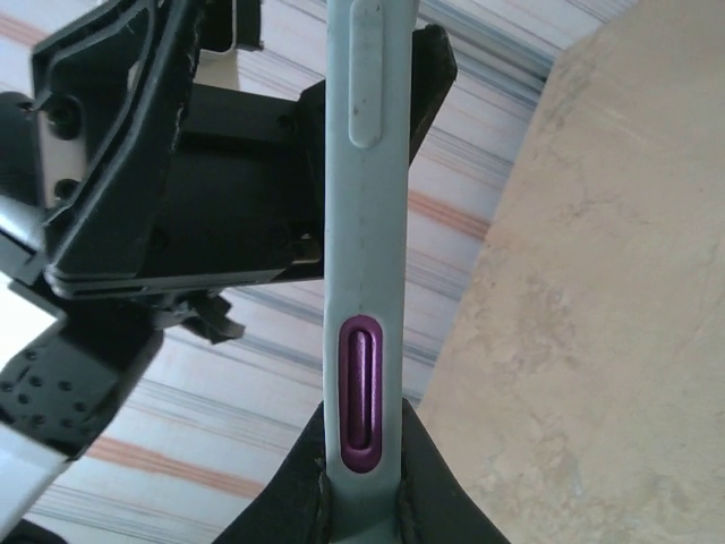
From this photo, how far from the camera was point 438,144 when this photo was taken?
0.70 meters

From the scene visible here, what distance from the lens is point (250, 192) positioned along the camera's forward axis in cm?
16.0

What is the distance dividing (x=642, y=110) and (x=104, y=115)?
0.47m

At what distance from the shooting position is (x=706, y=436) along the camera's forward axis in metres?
0.26

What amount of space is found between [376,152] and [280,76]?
0.66 m

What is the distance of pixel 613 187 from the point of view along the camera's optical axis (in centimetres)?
42.5

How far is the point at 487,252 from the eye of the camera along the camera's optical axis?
2.083 feet

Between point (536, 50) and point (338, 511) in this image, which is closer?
point (338, 511)

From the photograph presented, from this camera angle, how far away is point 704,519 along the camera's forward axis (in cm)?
24.9

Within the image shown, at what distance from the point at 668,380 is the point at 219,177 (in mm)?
313

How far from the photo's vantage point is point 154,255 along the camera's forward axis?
141 mm

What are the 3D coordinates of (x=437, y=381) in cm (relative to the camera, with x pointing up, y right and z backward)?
(-15.9, 11.1, -63.5)

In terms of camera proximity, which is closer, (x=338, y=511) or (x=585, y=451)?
(x=338, y=511)

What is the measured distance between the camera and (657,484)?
0.28 meters

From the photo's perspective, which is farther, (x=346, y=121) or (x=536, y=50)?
(x=536, y=50)

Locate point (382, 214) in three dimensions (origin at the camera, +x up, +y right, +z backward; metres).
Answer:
(0.008, 0.003, -0.063)

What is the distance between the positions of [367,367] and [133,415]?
2.377 ft
